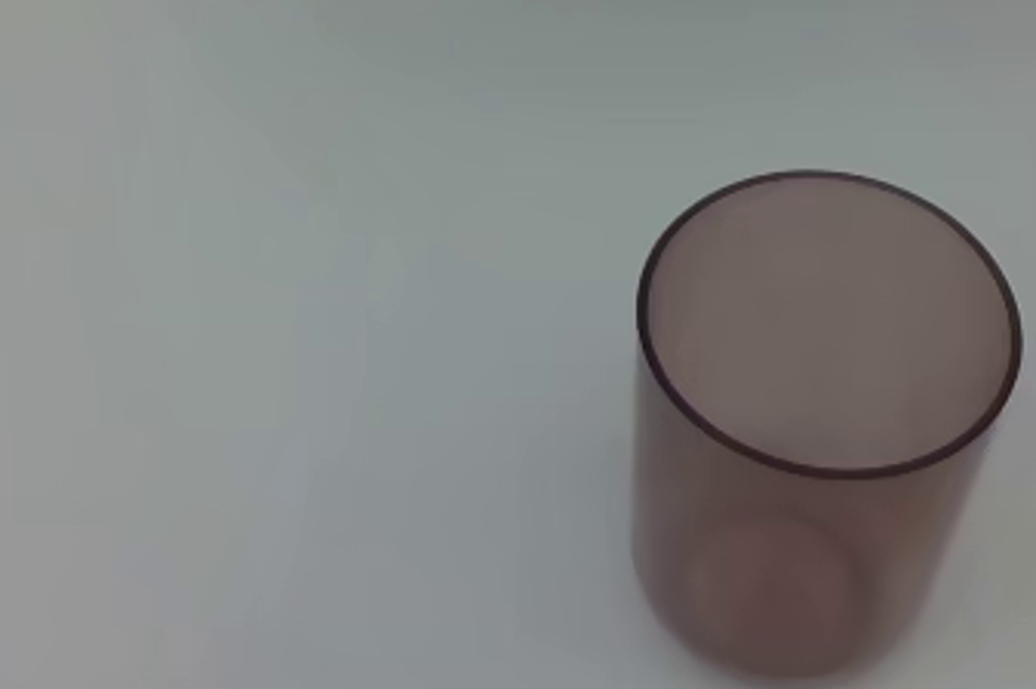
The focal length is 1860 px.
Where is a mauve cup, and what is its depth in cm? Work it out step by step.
Position in the image: (828, 321)
Edges: (823, 675), (831, 174)
Size in pixels = sqrt((831 - 823)^2 + (675 - 174)^2) = 501 px
Real size: about 10.2 cm
Distance from the camera = focal length * real size / size in pixels = 1860 * 10.2 / 501 = 37.9 cm
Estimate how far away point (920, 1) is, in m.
0.52
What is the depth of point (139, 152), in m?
0.49
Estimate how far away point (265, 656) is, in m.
0.40
